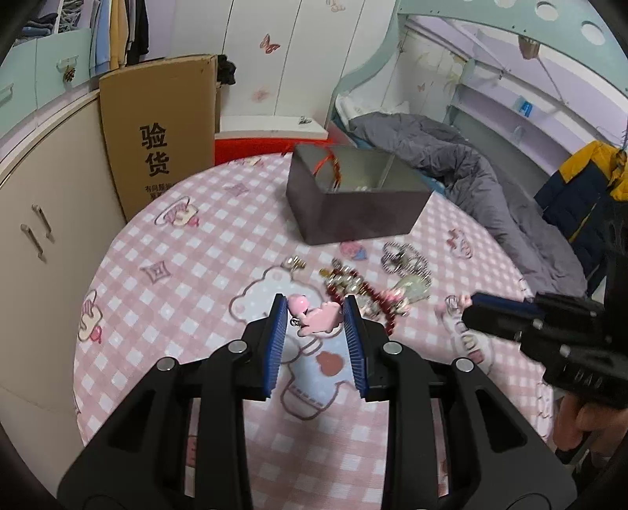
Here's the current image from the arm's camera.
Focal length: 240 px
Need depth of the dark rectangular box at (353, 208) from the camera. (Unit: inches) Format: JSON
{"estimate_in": 8.8}
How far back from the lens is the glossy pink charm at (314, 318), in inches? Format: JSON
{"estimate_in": 5.0}
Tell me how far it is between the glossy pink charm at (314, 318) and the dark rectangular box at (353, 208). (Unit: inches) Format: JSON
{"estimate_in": 5.0}
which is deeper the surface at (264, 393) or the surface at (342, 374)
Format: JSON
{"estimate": "surface at (342, 374)"}
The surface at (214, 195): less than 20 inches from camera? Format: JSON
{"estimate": true}
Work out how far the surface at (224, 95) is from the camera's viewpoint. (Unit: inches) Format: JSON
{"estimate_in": 48.2}
